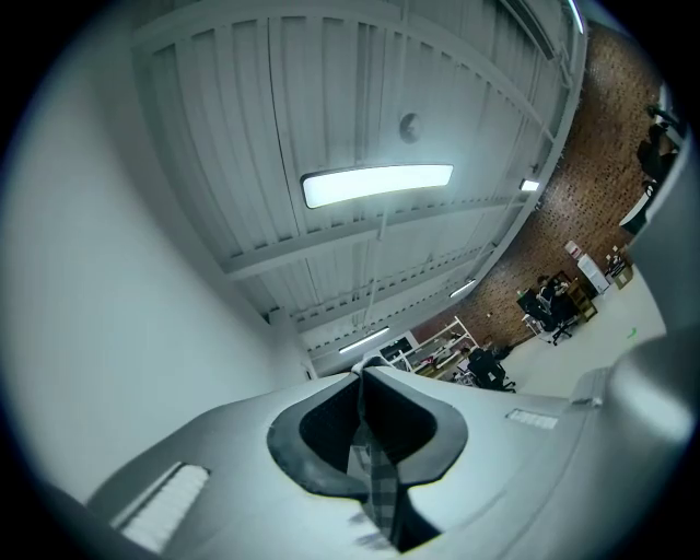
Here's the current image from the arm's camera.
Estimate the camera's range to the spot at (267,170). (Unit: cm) ~92.1 cm
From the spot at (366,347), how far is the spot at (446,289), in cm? ~299.8 cm
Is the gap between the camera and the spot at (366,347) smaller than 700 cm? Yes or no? yes
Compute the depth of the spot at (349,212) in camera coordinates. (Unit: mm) ~1470 mm
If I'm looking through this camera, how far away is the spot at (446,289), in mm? ~4713 mm
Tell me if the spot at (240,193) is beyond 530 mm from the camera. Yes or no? yes
